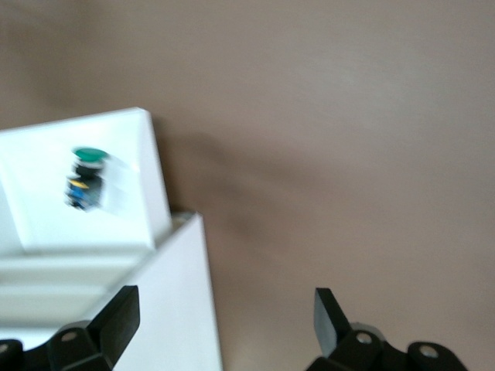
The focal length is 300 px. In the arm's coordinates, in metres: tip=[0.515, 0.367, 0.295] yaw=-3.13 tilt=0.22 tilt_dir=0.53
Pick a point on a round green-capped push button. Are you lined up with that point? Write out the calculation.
Round green-capped push button: at (88, 154)
Where the gripper would land: (277, 182)
Offset right in the picture: about -0.243 m
Offset up in the picture: about 0.051 m
Picture right, in the arm's axes = (cos(yaw), sin(yaw)) = (cos(-3.13), sin(-3.13)) = (-1.000, -0.012)
Picture up, in the arm's axes = (-sin(yaw), cos(yaw)) = (0.012, -1.000)
Move = offset right * picture right + offset up * picture up = -0.243 * (-1.000, -0.012) + 0.051 * (0.012, -1.000) = (0.244, -0.048) m
Target = tip + move = (0.515, 0.367) + (0.244, -0.048) = (0.759, 0.319) m
Length of the move = sqrt(0.244^2 + (-0.048)^2) = 0.249 m
Lined up (within 0.02 m)? 0.249 >= 0.02, so no
